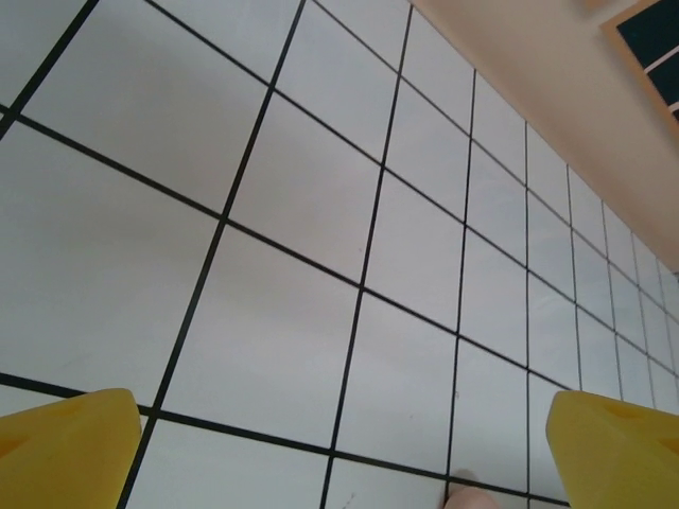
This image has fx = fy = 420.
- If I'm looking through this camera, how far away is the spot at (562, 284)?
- Close to 18.0 inches.
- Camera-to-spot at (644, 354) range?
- 21.9 inches or so.
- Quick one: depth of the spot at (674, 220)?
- 25.7 inches.
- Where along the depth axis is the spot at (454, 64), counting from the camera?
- It's 16.8 inches away.
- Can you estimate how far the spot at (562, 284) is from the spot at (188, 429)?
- 16.4 inches or so.
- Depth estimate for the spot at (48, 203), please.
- The spot at (48, 203) sits about 7.0 inches away.
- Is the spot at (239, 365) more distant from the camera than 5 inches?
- yes
